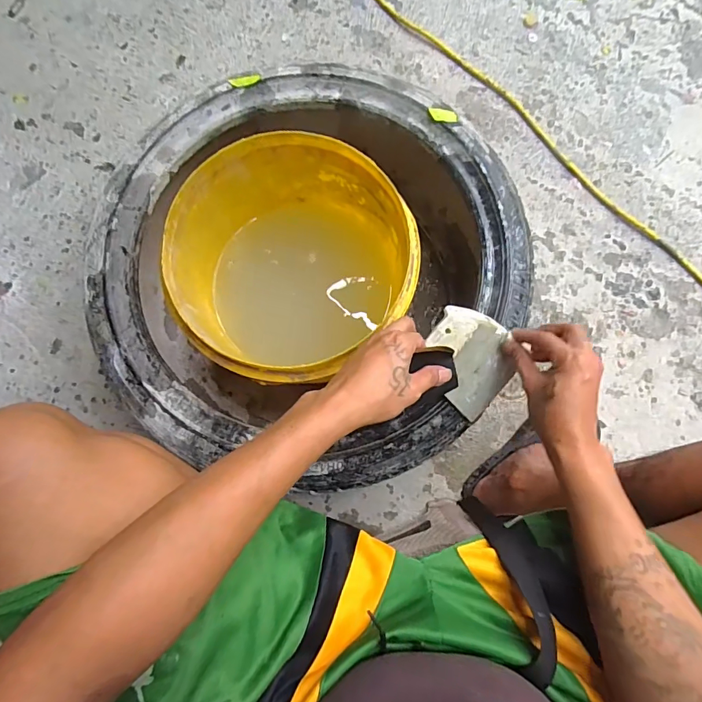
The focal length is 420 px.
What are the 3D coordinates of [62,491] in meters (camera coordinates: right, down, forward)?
(-0.198, 0.096, 0.291)

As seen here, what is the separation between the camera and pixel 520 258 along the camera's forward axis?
544 millimetres

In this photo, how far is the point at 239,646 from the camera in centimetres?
33.2

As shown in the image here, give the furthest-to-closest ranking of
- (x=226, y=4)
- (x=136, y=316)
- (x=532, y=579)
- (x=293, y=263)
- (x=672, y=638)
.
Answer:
(x=226, y=4), (x=293, y=263), (x=136, y=316), (x=532, y=579), (x=672, y=638)

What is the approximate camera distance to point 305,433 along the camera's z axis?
32.9cm

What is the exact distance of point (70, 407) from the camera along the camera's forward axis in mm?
767

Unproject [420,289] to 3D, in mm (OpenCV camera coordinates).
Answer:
(128, -113, 784)

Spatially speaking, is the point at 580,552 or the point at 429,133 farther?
the point at 429,133

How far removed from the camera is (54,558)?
284 millimetres

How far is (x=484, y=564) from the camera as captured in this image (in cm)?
41.0

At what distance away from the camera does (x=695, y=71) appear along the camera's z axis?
33.94 inches

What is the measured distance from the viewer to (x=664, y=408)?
29.29 inches

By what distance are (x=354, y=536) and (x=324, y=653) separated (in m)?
0.105

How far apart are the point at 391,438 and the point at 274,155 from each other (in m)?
0.367

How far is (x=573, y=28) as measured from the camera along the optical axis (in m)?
0.882

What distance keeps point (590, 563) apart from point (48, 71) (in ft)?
4.069

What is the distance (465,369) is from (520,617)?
9.81 inches

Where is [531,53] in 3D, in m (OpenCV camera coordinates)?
(0.369, -0.610, 0.867)

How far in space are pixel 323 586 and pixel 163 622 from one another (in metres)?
0.171

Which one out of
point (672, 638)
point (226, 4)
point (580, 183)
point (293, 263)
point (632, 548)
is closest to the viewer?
point (672, 638)

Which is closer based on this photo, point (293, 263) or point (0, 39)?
point (293, 263)

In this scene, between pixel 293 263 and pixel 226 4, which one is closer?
pixel 293 263

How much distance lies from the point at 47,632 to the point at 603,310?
2.828ft
